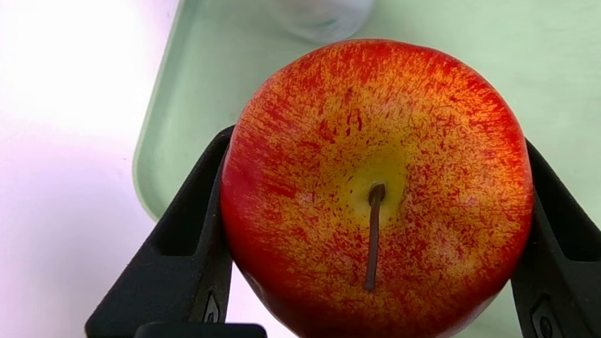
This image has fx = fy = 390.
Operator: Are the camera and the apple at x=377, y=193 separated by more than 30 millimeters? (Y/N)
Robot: Y
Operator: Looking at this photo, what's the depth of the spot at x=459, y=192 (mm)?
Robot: 80 millimeters
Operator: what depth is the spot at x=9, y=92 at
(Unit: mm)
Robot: 256 millimeters
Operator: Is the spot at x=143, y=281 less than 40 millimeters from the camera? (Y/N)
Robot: N
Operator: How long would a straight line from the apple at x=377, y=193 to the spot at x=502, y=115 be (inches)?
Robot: 1.3 inches
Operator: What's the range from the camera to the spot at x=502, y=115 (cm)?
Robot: 8.4 centimeters
